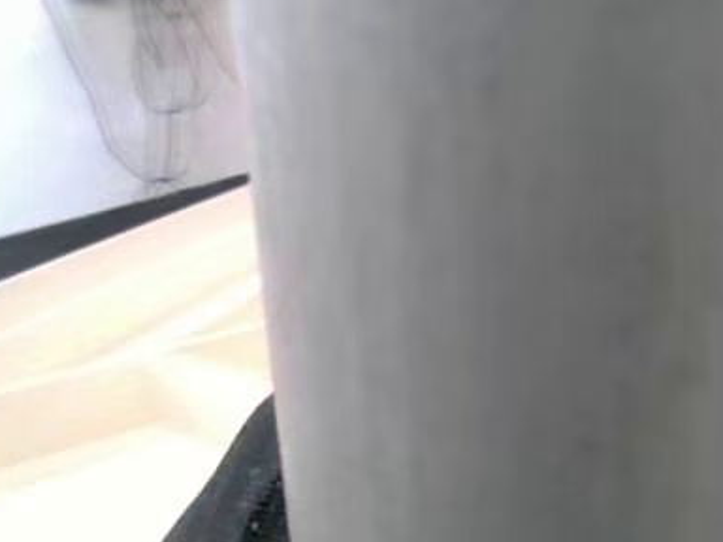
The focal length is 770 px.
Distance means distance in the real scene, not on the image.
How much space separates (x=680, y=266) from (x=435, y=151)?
17 mm

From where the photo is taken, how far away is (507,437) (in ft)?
0.171

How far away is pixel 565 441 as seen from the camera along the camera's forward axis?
2.03 inches

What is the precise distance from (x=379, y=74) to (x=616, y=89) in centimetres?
1.4

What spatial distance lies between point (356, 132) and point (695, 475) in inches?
1.33

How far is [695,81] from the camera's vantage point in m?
0.043

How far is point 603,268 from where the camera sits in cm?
4.7

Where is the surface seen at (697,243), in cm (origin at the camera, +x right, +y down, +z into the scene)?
(2.1, -0.2, 4.6)

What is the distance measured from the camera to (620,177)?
0.148 feet

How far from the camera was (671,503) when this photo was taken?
53 millimetres

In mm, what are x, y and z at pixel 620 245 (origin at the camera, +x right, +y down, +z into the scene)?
(16, -2, 46)

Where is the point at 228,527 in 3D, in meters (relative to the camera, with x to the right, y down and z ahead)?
(-0.011, 0.022, 0.067)

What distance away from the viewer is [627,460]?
0.169ft

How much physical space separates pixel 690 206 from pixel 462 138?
0.015 m

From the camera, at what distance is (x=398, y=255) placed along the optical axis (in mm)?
51

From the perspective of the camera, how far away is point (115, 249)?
1.554ft
